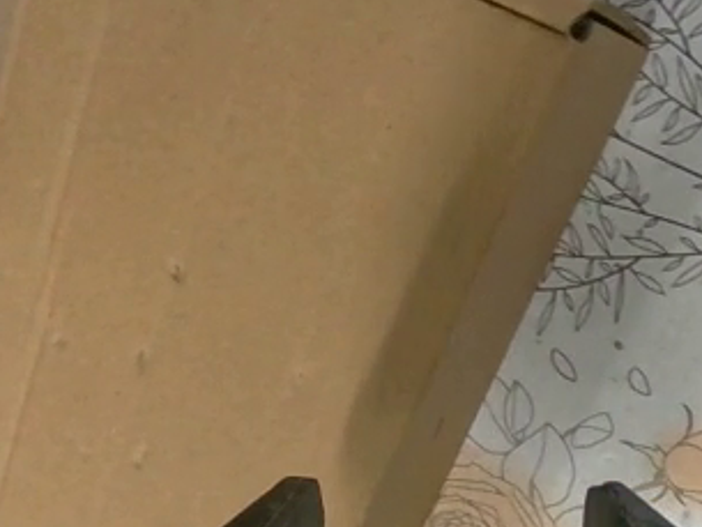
Question: How far off is the surface at (86, 65) from whoever took this picture?
[A] 32.2 centimetres [B] 17.7 centimetres
Answer: B

Question: Who is nearer to the camera, the surface at (535, 399) or the surface at (321, 256)?
[A] the surface at (321, 256) [B] the surface at (535, 399)
Answer: A

Question: what depth is the surface at (123, 433) at
[A] 84.4 centimetres [B] 181.1 centimetres [C] 39.4 centimetres [D] 18.3 centimetres
Answer: D

Question: The surface at (295, 470) is how far from the surface at (535, 399)?
[A] 2.8 centimetres [B] 5.8 centimetres [C] 1.3 centimetres [D] 12.2 centimetres
Answer: B

Question: what is distance of the surface at (31, 196) to the camera
[A] 37.3 centimetres [B] 18.6 centimetres [C] 9.3 centimetres [D] 4.6 centimetres
Answer: B

